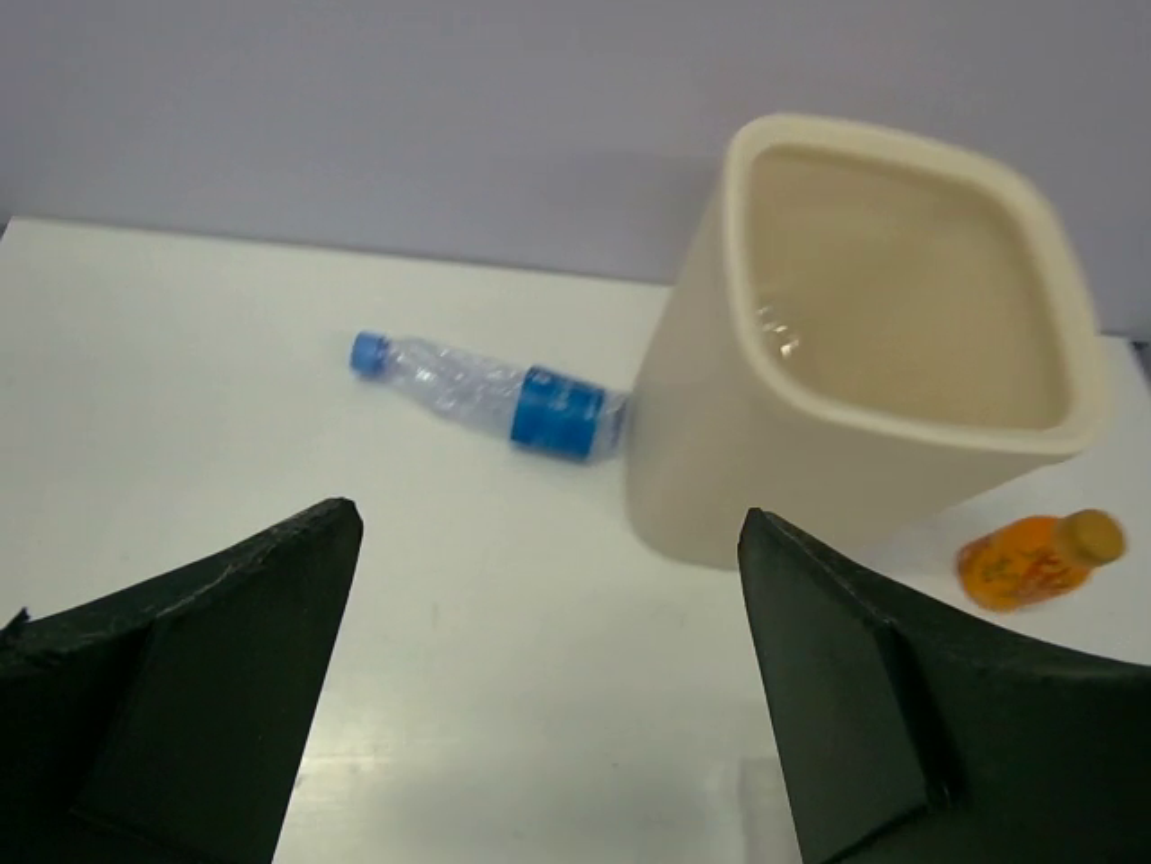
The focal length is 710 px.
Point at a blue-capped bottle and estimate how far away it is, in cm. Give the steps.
Pixel: (542, 409)
Endpoints: (353, 349), (618, 435)
Size in pixels = √((618 − 353)² + (435 − 349)²) = 279 px
Actual size ≈ 21.5 cm
Depth = focal length × actual size ÷ size in pixels = 710 × 21.5 ÷ 279 = 54.7 cm
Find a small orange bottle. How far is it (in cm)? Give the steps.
Pixel: (1036, 558)
Endpoints: (962, 583), (1121, 530)
Size in pixels = √((1121 − 962)² + (583 − 530)²) = 168 px
Actual size ≈ 12.1 cm
Depth = focal length × actual size ÷ size in pixels = 710 × 12.1 ÷ 168 = 51.1 cm
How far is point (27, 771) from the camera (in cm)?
6.1
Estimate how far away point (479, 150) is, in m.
0.53
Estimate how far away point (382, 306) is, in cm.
60.3
